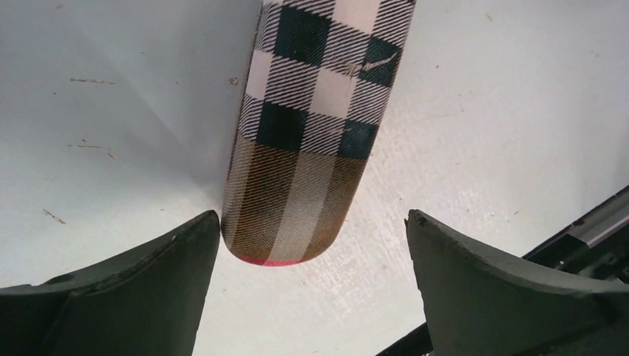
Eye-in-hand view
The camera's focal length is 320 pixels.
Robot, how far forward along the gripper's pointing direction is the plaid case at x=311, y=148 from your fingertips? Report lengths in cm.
~1.1 cm.
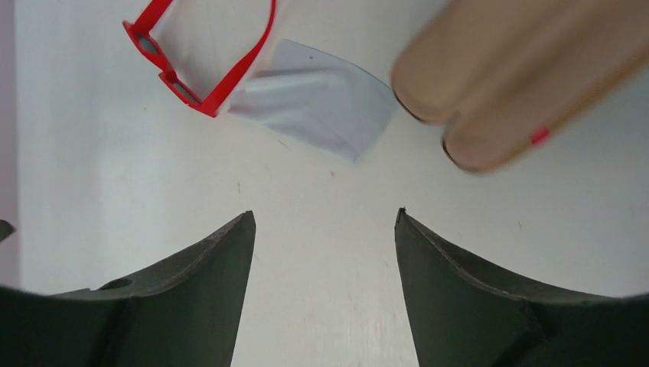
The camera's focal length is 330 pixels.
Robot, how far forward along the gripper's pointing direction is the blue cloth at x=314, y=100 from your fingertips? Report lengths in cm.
~15.9 cm.
